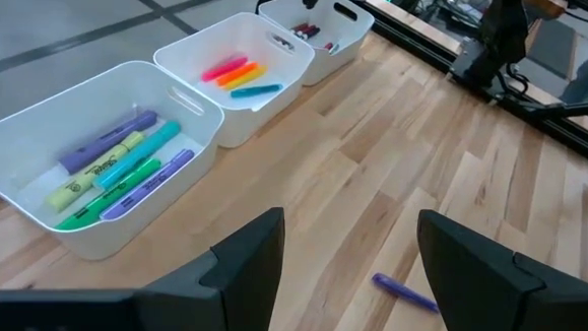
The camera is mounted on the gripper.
Operator: If the robot grabbed at the view's centre and missed the purple marker seen at (x=84, y=155), on which side of the purple marker seen at (x=84, y=155) did that attempt land, right or left?
A: right B: left
Robot: A
Operator: Sliding the camera sideways to centre the purple marker seen at (x=84, y=155), which way should it move, left or right?
A: left B: right
Robot: A
